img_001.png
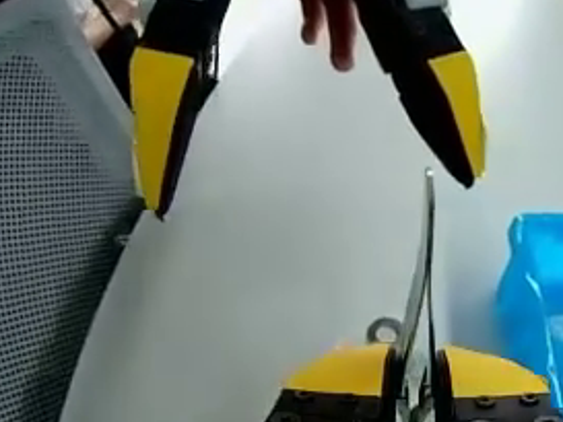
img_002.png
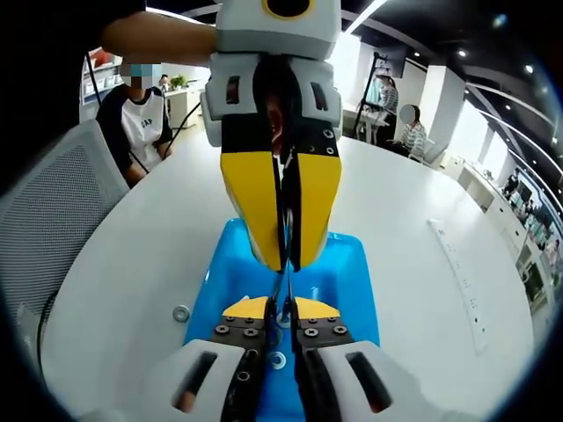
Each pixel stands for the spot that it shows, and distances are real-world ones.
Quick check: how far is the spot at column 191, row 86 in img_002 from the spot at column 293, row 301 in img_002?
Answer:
414.9 cm
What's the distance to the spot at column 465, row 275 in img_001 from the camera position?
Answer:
22.7 cm
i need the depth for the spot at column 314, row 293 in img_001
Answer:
23.3 cm
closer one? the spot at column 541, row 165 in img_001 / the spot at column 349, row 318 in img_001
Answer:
the spot at column 349, row 318 in img_001
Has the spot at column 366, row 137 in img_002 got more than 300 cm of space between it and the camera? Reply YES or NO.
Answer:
NO
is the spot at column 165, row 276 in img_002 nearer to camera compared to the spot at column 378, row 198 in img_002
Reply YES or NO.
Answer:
YES
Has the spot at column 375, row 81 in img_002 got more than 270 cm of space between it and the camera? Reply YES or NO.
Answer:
NO
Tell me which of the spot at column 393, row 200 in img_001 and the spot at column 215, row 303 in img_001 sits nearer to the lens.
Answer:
the spot at column 215, row 303 in img_001
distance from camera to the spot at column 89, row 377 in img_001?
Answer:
20.7 cm
